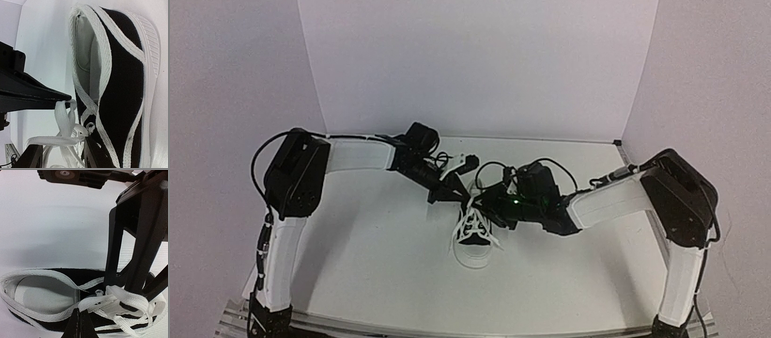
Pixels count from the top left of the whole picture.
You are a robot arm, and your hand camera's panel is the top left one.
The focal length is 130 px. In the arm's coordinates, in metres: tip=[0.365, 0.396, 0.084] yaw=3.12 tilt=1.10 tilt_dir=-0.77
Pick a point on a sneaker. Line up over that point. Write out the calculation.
Sneaker: pixel (123, 78)
Where the gripper would land: (63, 142)
Offset right in the picture ≈ 0.039 m
Offset up in the picture ≈ 0.047 m
Picture right, in the arm's axes = (cos(yaw), sin(yaw)) = (cos(3.12), sin(3.12)) = (-1.000, 0.022)
Picture up, in the arm's axes = (-sin(yaw), cos(yaw)) = (-0.022, -1.000)
Move = offset right * picture right + offset up * picture up = 0.039 * (-1.000, 0.022) + 0.047 * (-0.022, -1.000) = (-0.040, -0.046) m
Goal = tip + move = (0.365, 0.396) + (-0.040, -0.046) = (0.325, 0.350) m
Length of the move = sqrt((-0.040)^2 + (-0.046)^2) = 0.061 m
Already lined up (within 0.02 m)? 0.061 >= 0.02, so no
